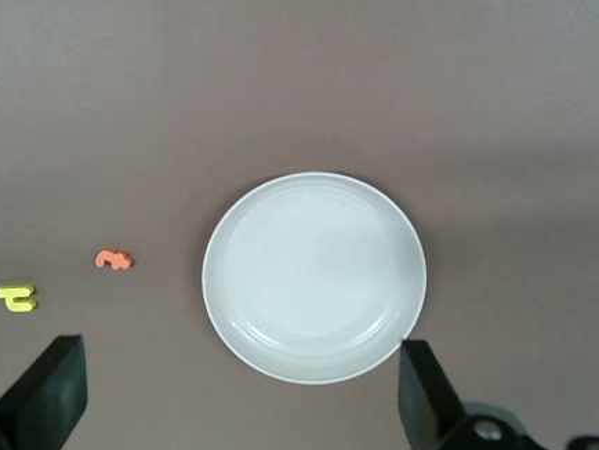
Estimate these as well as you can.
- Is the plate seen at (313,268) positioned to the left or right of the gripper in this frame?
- right
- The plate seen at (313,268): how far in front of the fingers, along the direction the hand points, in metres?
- roughly 0.319m
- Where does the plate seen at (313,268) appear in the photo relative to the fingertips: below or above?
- above
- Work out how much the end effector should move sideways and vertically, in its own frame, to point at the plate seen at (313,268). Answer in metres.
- right by 0.043m; down by 0.080m
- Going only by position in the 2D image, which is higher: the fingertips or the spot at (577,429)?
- the fingertips
